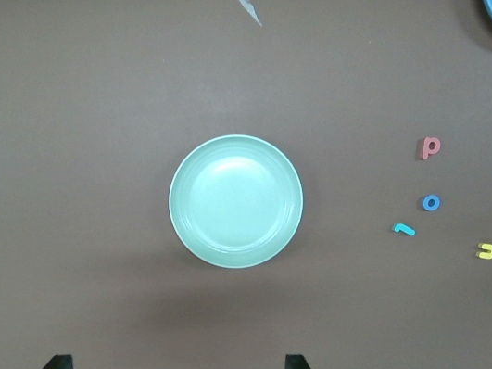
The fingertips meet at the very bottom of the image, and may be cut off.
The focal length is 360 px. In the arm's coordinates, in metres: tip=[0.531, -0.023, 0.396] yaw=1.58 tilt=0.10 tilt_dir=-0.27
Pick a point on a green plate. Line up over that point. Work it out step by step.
Green plate: at (235, 194)
Where the gripper would land: (203, 219)
Gap right in the picture ≈ 0.050 m
Gap up in the picture ≈ 0.038 m
Picture right, in the arm's axes = (cos(yaw), sin(yaw)) = (cos(1.58), sin(1.58)) = (-0.009, 1.000)
Picture up, in the arm's axes = (-sin(yaw), cos(yaw)) = (-1.000, -0.009)
Move = gap right × picture right + gap up × picture up = 0.050 × (-0.009, 1.000) + 0.038 × (-1.000, -0.009) = (-0.038, 0.050) m
Target = tip + move = (0.531, -0.023) + (-0.038, 0.050) = (0.493, 0.027) m
Distance to move = √((-0.038)² + 0.050²) = 0.063 m
Lined up to begin with (within 0.02 m)? 0.063 ≥ 0.02, so no
